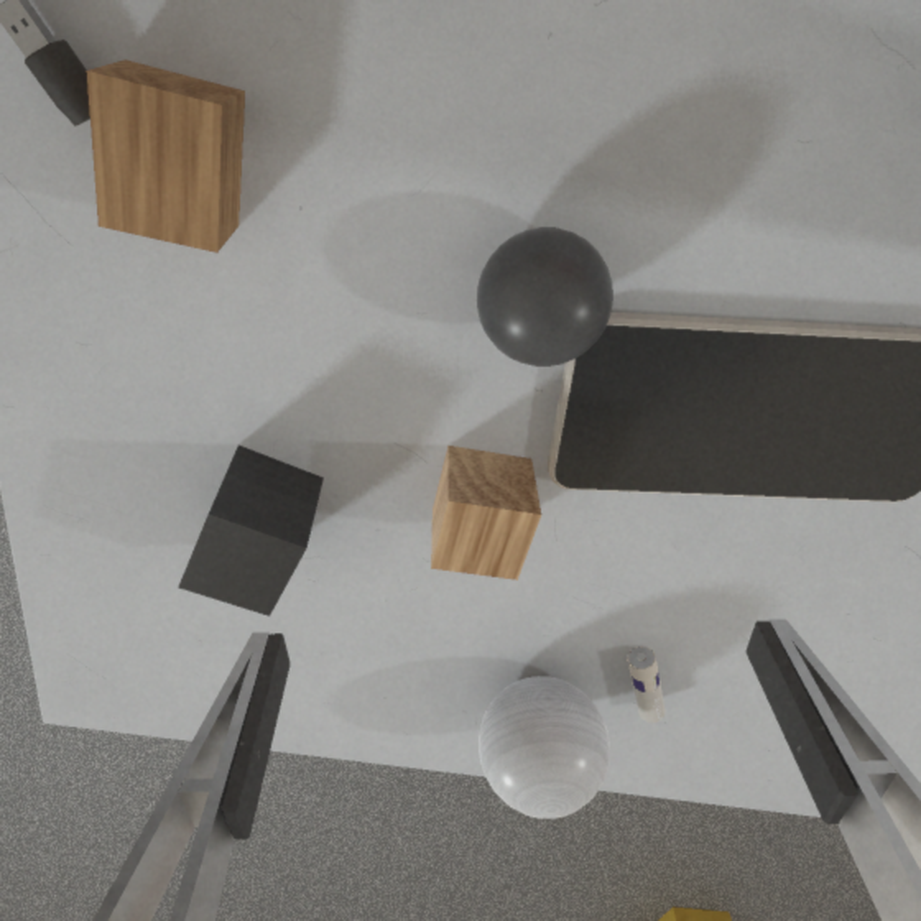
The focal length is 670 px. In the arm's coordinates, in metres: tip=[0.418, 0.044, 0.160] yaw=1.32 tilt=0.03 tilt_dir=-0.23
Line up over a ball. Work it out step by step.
Ball: at (545, 296)
Going straight down, the gripper lands at: (482, 307)
Offset right in the picture: about 0.017 m
Offset up in the picture: about 0.020 m
Picture right, in the arm's axes = (cos(yaw), sin(yaw)) = (cos(1.32), sin(1.32)) = (0.248, 0.969)
Picture up, in the arm's axes = (-sin(yaw), cos(yaw)) = (-0.969, 0.248)
Move = offset right * picture right + offset up * picture up = 0.017 * (0.248, 0.969) + 0.020 * (-0.969, 0.248) = (-0.015, 0.021) m
New position = tip + move = (0.418, 0.044) + (-0.015, 0.021) = (0.403, 0.065) m
Distance to move = sqrt((-0.015)^2 + 0.021^2) = 0.026 m
Lined up before moving (within 0.02 m)? 0.026 >= 0.02, so no
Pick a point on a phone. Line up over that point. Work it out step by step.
Phone: at (742, 410)
Going straight down, the gripper lands at: (482, 307)
Offset right in the picture: about 0.099 m
Offset up in the picture: about -0.041 m
Picture right, in the arm's axes = (cos(yaw), sin(yaw)) = (cos(1.32), sin(1.32)) = (0.248, 0.969)
Picture up, in the arm's axes = (-sin(yaw), cos(yaw)) = (-0.969, 0.248)
Move = offset right * picture right + offset up * picture up = 0.099 * (0.248, 0.969) + (-0.041) * (-0.969, 0.248) = (0.064, 0.086) m
New position = tip + move = (0.418, 0.044) + (0.064, 0.086) = (0.482, 0.130) m
Distance to move = sqrt(0.064^2 + 0.086^2) = 0.107 m
Lined up before moving (within 0.02 m)? 0.107 >= 0.02, so no
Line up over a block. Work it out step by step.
Block: at (484, 513)
Going straight down, the gripper lands at: (482, 307)
Offset right in the picture: about 0.000 m
Offset up in the picture: about -0.066 m
Picture right, in the arm's axes = (cos(yaw), sin(yaw)) = (cos(1.32), sin(1.32)) = (0.248, 0.969)
Picture up, in the arm's axes = (-sin(yaw), cos(yaw)) = (-0.969, 0.248)
Move = offset right * picture right + offset up * picture up = 0.000 * (0.248, 0.969) + (-0.066) * (-0.969, 0.248) = (0.064, -0.016) m
New position = tip + move = (0.418, 0.044) + (0.064, -0.016) = (0.482, 0.028) m
Distance to move = sqrt(0.064^2 + (-0.016)^2) = 0.066 m
Lined up before moving (within 0.02 m)? 0.066 >= 0.02, so no
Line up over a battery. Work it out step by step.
Battery: at (647, 684)
Going straight down, the gripper lands at: (482, 307)
Offset right in the picture: about 0.085 m
Offset up in the picture: about -0.204 m
Picture right, in the arm's axes = (cos(yaw), sin(yaw)) = (cos(1.32), sin(1.32)) = (0.248, 0.969)
Picture up, in the arm's axes = (-sin(yaw), cos(yaw)) = (-0.969, 0.248)
Move = offset right * picture right + offset up * picture up = 0.085 * (0.248, 0.969) + (-0.204) * (-0.969, 0.248) = (0.219, 0.032) m
New position = tip + move = (0.418, 0.044) + (0.219, 0.032) = (0.637, 0.076) m
Distance to move = sqrt(0.219^2 + 0.032^2) = 0.221 m
Lined up before moving (within 0.02 m)? 0.221 >= 0.02, so no
